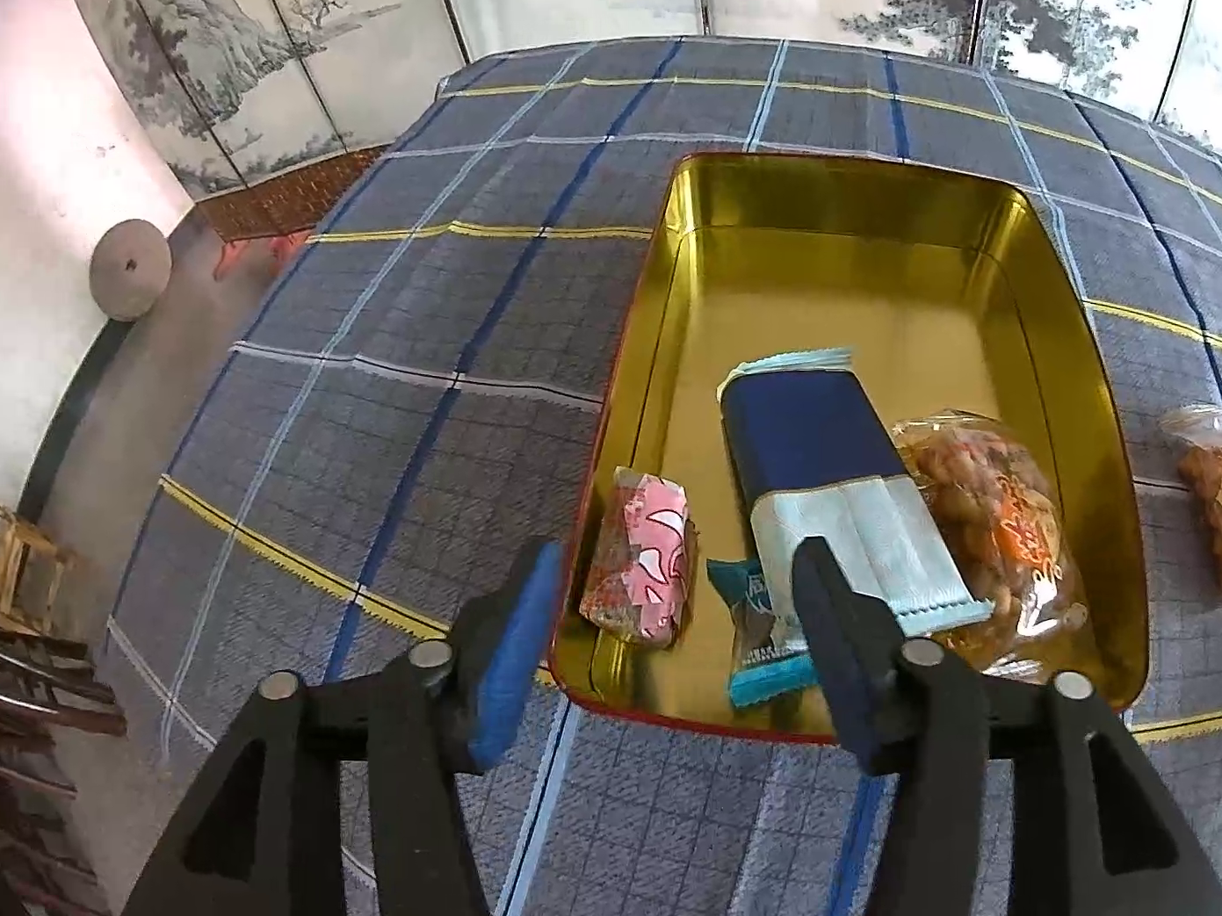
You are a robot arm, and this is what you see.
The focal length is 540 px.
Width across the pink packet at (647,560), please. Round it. 3 cm
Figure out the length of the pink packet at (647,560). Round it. 5 cm
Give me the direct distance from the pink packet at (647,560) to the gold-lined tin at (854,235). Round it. 20 cm
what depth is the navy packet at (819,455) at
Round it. 17 cm
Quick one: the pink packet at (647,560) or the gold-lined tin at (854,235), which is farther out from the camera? the gold-lined tin
